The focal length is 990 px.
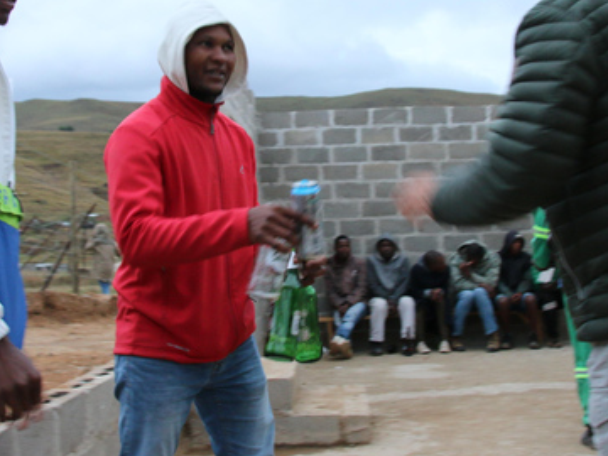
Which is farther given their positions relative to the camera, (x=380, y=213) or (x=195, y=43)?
(x=380, y=213)

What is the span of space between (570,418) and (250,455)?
4.16 metres

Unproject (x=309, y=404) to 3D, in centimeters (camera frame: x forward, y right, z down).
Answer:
(605, 3, 106)

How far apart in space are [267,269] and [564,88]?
106cm

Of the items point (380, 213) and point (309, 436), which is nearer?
point (309, 436)

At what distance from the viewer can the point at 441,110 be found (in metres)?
11.2

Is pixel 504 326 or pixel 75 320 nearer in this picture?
pixel 504 326

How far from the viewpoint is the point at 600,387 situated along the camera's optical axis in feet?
6.79

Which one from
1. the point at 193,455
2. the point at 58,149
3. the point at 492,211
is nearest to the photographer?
the point at 492,211

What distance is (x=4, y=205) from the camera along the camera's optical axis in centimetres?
202

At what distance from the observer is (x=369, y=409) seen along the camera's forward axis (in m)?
6.05

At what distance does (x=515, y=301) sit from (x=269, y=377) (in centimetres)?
513

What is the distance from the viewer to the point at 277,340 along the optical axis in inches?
361

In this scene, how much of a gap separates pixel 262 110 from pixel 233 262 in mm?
8822

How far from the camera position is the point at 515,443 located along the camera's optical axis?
229 inches

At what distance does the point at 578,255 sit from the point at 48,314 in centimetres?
1142

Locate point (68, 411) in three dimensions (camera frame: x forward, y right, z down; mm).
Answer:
(3818, -908, 704)

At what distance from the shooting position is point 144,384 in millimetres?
2658

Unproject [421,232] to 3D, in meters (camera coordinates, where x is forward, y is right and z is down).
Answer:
(11.20, 1.32, 0.04)

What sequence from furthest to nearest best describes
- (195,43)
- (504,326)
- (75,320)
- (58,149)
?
(58,149) > (75,320) > (504,326) > (195,43)

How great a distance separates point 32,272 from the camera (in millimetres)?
22804

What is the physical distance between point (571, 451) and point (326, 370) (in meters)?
4.05

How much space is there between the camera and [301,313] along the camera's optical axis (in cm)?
926
